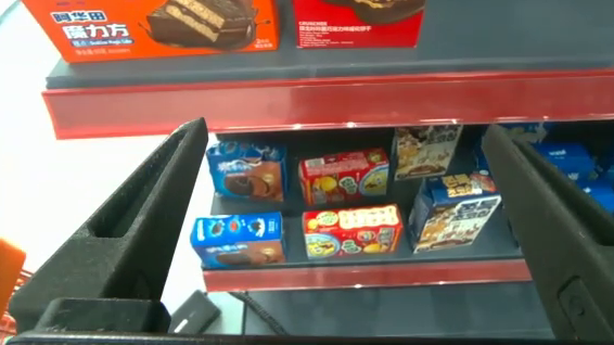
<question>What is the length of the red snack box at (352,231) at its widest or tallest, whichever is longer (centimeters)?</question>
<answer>14.2 cm end to end.</answer>
